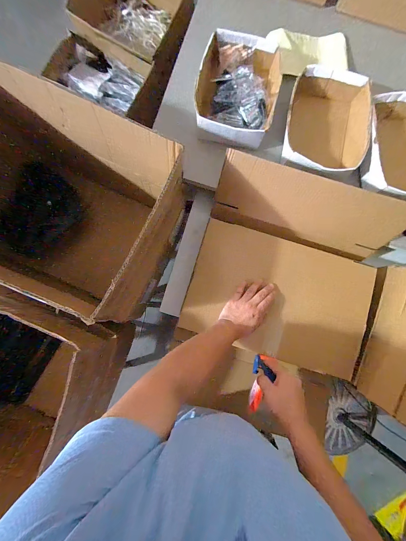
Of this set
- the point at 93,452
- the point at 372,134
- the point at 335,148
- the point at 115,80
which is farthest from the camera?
the point at 115,80

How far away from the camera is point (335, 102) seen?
0.605 meters

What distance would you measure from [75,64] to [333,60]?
0.815 m

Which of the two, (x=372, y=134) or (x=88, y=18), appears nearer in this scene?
(x=372, y=134)

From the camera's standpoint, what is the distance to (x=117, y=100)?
0.756m

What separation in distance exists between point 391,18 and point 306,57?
0.281 m

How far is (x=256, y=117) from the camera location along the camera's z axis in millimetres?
568

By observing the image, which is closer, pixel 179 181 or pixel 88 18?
pixel 179 181

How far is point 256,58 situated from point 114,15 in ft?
2.041

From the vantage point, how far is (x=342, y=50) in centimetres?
62.5

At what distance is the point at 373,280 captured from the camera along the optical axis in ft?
1.876

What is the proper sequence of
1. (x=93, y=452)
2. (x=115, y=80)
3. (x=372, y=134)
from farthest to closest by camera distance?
(x=115, y=80), (x=372, y=134), (x=93, y=452)

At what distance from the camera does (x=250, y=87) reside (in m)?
0.572

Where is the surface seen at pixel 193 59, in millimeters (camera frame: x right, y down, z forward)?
(-26, -571, 616)

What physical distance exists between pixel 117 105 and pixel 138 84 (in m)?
0.110

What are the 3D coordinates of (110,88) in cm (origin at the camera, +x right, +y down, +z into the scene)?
(-30.8, -60.7, 75.9)

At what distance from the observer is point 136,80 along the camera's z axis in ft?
2.540

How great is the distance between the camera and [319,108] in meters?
0.620

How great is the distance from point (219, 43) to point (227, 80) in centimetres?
8.1

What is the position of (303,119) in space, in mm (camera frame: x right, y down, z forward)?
(280, -423, 637)

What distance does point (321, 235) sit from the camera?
600mm

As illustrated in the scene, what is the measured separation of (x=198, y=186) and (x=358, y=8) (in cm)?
67.3
